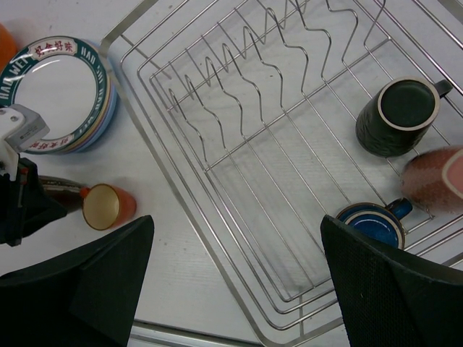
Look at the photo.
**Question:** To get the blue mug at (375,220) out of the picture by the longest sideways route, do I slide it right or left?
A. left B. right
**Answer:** A

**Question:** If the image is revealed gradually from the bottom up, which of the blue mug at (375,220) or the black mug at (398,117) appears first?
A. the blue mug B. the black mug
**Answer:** A

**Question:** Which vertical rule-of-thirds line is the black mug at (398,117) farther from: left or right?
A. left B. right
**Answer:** A

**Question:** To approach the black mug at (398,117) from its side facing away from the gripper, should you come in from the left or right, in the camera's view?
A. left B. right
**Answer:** B

